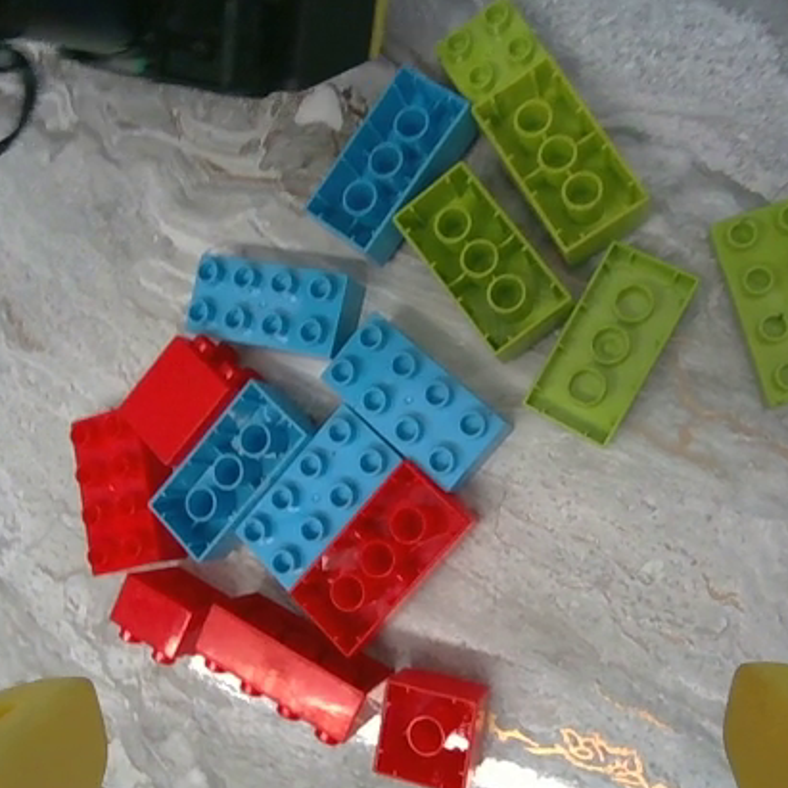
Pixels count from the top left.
<question>How far away does the light blue brick near (417, 133) sit from the point where this was shot, in centimeters?</question>
<answer>Approx. 27.5cm</answer>
<question>The light blue brick near (417, 133) — how long is it, in centimeters?</question>
<answer>Approx. 6.4cm</answer>
